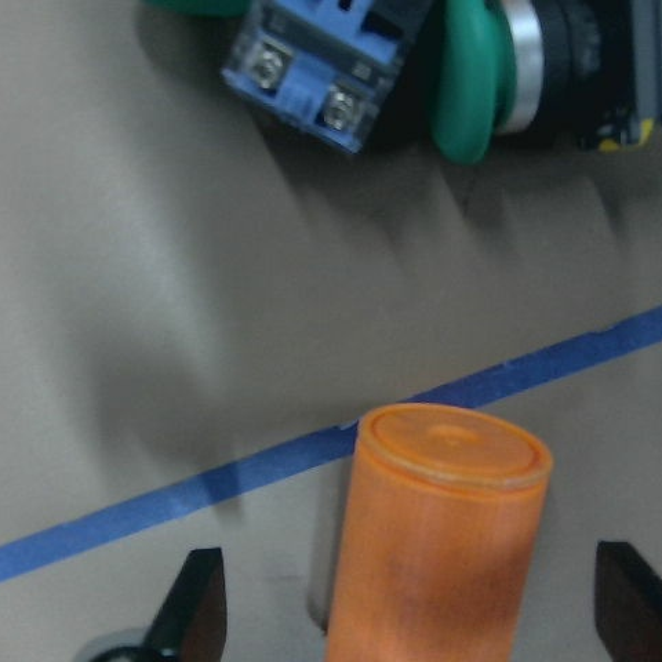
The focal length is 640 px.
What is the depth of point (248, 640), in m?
0.187
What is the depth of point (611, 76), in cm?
13.6
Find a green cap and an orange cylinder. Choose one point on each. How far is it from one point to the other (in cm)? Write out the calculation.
Green cap: pixel (469, 75), depth ≈ 12.7 cm
Orange cylinder: pixel (440, 538), depth ≈ 13.7 cm
Gap across the image ≈ 9.5 cm
Depth gap = 13.7 - 12.7 = 1.0 cm
Distance = √(gap across the image² + depth gap²) = √(9.5² + 1.0²) = 9.6 cm
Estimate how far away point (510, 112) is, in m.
0.136
